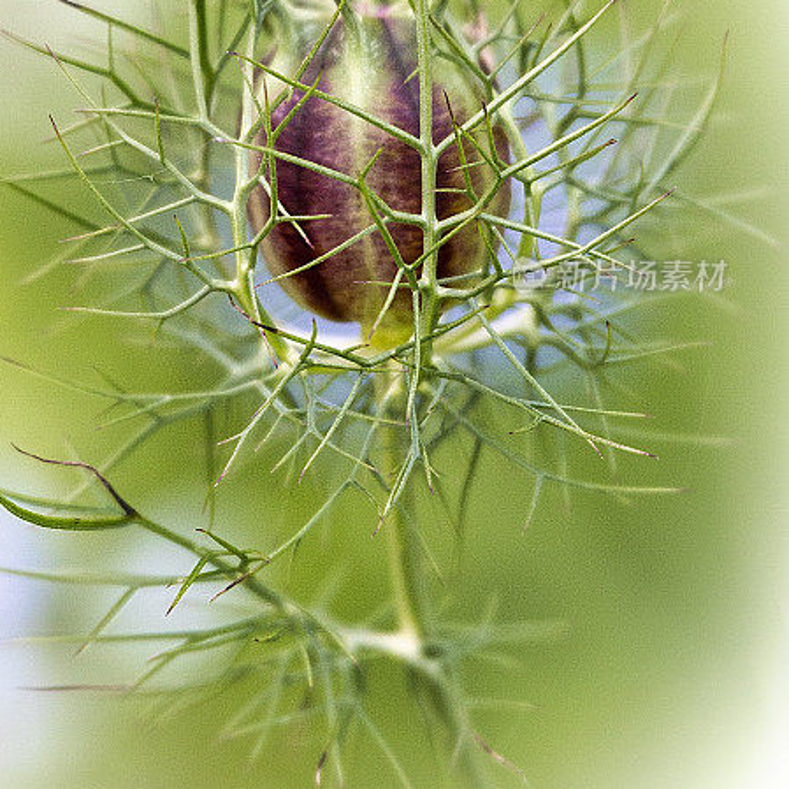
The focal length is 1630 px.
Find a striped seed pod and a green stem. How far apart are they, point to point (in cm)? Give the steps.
Striped seed pod: pixel (376, 160), depth: about 11.8 cm
Green stem: pixel (401, 521), depth: about 13.0 cm
Gap in the image plane: about 2.8 cm
Depth gap = 13.0 - 11.8 = 1.2 cm
Straight-line distance = sqrt(gap in the image plane^2 + depth gap^2) = sqrt(2.8^2 + 1.2^2) = 3.0 cm
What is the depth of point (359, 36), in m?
0.119
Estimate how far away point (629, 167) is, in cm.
14.2
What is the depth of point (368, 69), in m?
0.119
